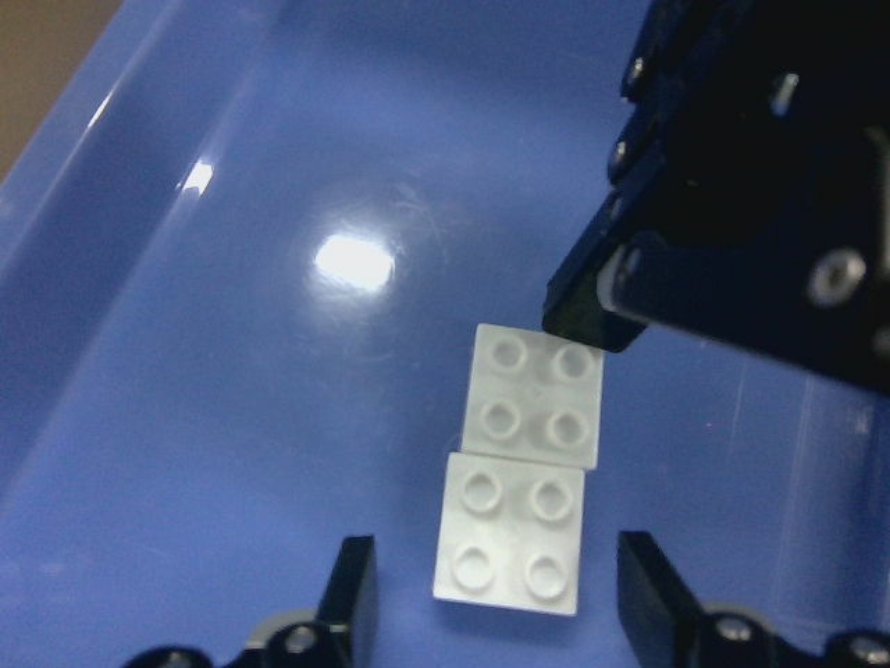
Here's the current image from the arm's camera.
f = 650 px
1. gripper to the block at x=511, y=514 move?? left right up down fwd back
Report lengths in millimeters. Roughly is fine.
2 millimeters to the right, 19 millimeters up, 13 millimeters back.
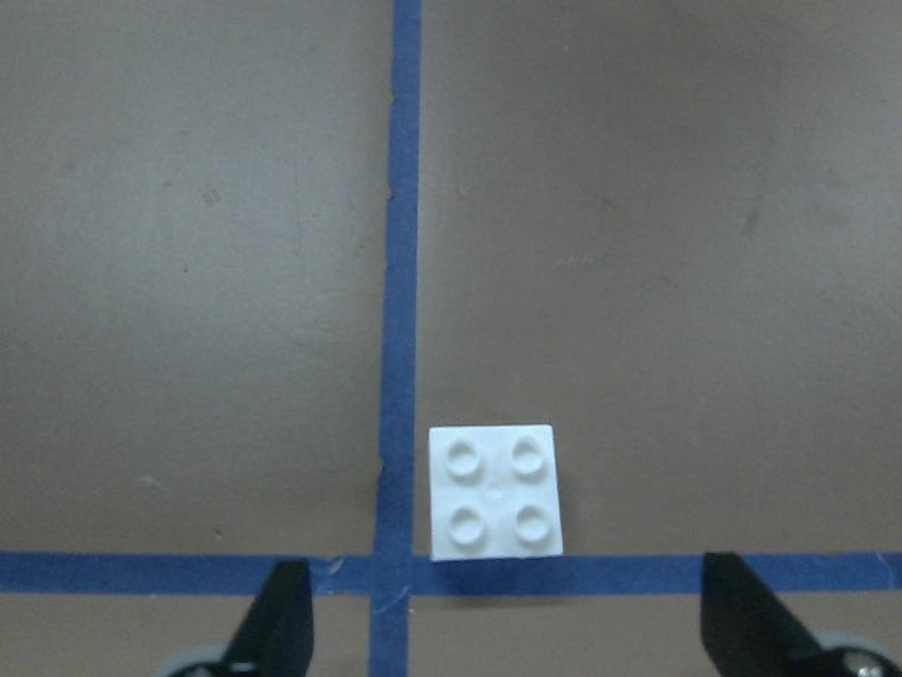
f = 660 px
2. gripper to the block at x=493, y=473 move?? left right up down fwd back
Report lengths in millimeters. Roughly is fine.
2 millimeters to the left, 24 millimeters up, 6 millimeters forward.
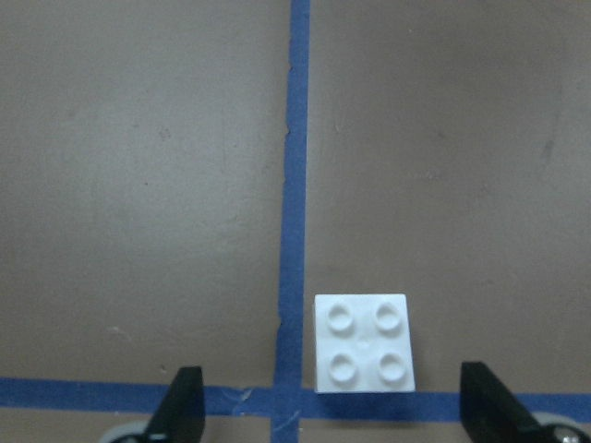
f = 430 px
3. gripper to the block at x=364, y=354 move?? left right up down fwd back
Report lengths in millimeters. Roughly is fine.
10 millimeters to the right, 15 millimeters up, 16 millimeters back.
